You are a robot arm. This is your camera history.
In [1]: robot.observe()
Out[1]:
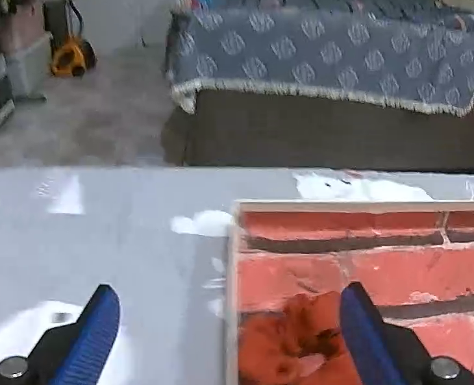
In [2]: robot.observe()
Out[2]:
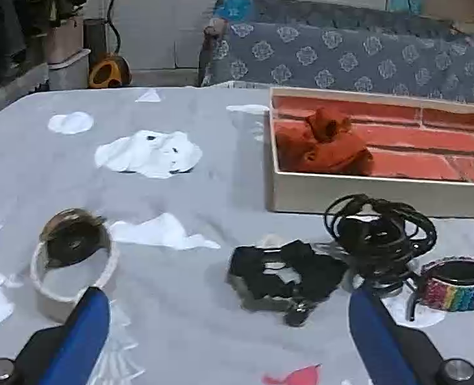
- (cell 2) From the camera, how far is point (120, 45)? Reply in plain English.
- Along the camera's viewing axis, point (120, 45) is 334.0 cm out.
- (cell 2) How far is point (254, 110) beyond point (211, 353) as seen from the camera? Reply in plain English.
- The additional distance from the camera to point (254, 110), beyond point (211, 353), is 31.9 cm.
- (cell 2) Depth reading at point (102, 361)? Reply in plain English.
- As far as I can tell, point (102, 361) is 18.7 cm from the camera.
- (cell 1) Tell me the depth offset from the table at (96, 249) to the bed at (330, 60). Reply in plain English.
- Subtracting the depth of the table at (96, 249) from that of the bed at (330, 60) gives 103.8 cm.
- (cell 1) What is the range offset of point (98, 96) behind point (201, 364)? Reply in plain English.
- Taking point (201, 364) as the reference, point (98, 96) is farther away by 218.3 cm.
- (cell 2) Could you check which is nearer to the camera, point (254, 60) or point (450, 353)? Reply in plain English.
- When point (254, 60) and point (450, 353) are compared by distance to the camera, the closer is point (450, 353).
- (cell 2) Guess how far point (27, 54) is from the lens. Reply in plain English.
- Point (27, 54) sits 218.5 cm from the camera.
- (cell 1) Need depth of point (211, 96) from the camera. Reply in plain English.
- Point (211, 96) sits 140.8 cm from the camera.
